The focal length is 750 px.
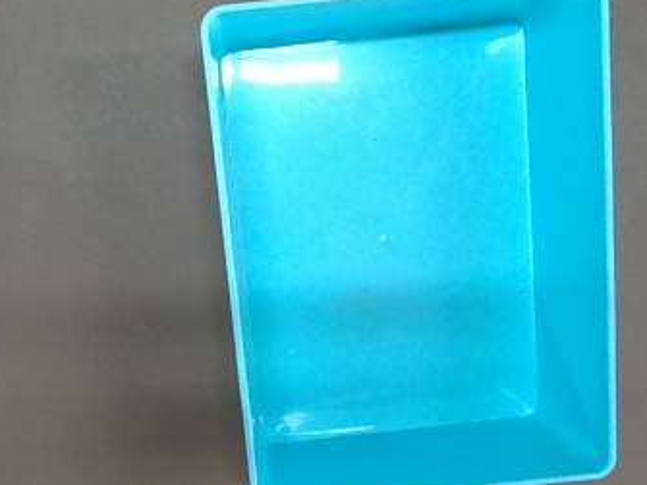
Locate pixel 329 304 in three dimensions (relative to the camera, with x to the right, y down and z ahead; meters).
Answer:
(0.003, 0.047, 0.569)

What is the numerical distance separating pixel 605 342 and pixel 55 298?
0.382 meters

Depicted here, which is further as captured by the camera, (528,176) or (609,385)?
(528,176)

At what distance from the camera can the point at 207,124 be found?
0.544 meters

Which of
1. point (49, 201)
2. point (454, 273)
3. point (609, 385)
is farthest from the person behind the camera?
point (454, 273)

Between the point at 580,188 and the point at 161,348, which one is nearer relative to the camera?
the point at 580,188

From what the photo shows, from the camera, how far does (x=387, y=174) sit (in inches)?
22.29

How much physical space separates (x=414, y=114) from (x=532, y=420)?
24.9 centimetres

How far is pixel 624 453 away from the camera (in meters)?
0.613

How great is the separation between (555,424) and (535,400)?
3.1 cm

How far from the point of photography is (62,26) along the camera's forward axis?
0.524m

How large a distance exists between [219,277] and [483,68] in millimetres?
244

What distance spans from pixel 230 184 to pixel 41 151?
14.0 centimetres

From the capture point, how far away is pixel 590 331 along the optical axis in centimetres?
51.7

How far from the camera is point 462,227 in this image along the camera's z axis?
22.73 inches

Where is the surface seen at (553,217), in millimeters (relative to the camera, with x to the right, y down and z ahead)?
(159, -16, 551)

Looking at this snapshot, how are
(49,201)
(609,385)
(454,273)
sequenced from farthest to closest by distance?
(454,273) > (49,201) > (609,385)

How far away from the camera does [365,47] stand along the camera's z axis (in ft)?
1.822

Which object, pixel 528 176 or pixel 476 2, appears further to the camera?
pixel 528 176

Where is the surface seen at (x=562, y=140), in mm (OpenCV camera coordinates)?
(159, -68, 531)

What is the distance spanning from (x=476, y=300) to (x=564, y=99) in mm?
156

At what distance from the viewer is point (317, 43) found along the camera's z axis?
0.549m

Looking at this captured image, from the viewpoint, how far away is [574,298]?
53.3 cm
